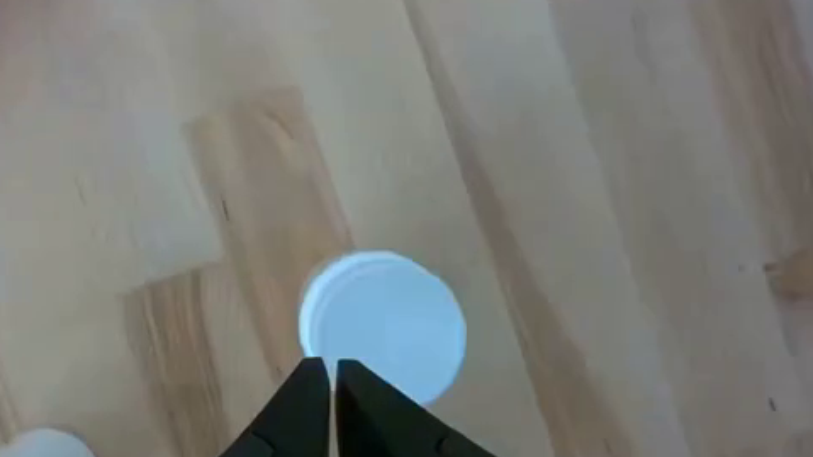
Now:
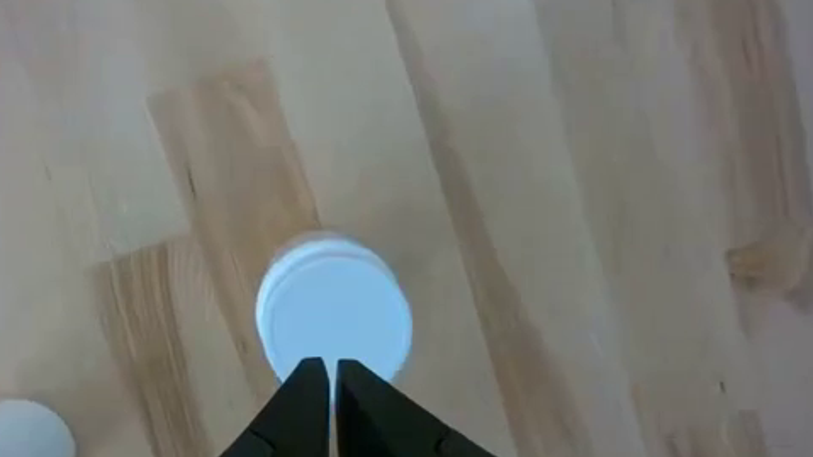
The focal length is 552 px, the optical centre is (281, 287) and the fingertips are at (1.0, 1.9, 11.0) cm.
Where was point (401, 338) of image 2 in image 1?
[448, 362]
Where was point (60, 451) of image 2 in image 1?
out of view
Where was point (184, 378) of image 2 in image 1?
[218, 407]
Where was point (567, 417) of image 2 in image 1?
[614, 441]
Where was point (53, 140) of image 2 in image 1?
[87, 167]
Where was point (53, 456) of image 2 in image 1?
out of view
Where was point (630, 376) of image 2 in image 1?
[676, 397]
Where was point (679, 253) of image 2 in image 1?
[716, 269]
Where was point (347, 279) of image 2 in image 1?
[391, 294]
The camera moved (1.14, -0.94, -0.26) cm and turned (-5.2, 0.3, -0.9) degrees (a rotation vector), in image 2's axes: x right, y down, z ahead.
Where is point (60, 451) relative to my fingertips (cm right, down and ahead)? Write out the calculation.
Match in image 1: out of view, so can't triangulate
Depth by eye ≈ 20.0 cm
Right of the camera = (x - centre x) * depth / focal length = (60 - 281) * 20.0 / 552 = -8.0 cm
Down from the camera = (y - centre y) * depth / focal length = (451 - 287) * 20.0 / 552 = 5.9 cm
From the fingertips = (right, down, depth) - fingertips = (-8.0, 5.9, 20.0) - (1.0, 1.9, 11.0) = (-9.0, 4.0, 9.0) cm
Is that point where the fingertips would close? no
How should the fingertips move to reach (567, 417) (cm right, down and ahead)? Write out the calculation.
Match in image 1: (614, 441)
Lens distortion: small
With the camera's turn undone = (614, 441) rotated by (5.2, -0.3, 0.9) degrees = (601, 393)
Shift in x = 601 - 567 = 34 px
Pixels from centre = 601 - 281 = 320 px
Depth = (focal length * move right - pixels from centre * move ahead) / shift = (552 * 1.14 - 320 * (-0.26)) / 34 = (629.28 - (-83.2)) / 34 = 712.48 / 34 = 21.0 cm
Right of the camera = (x - centre x) * depth / focal length = (567 - 281) * 21.0 / 552 = 10.9 cm
Down from the camera = (y - centre y) * depth / focal length = (417 - 287) * 21.0 / 552 = 4.9 cm
From the fingertips = (right, down, depth) - fingertips = (10.9, 4.9, 21.0) - (1.0, 1.9, 11.0) = (9.9, 3.0, 10.0) cm
Is that point where the fingertips would close? no
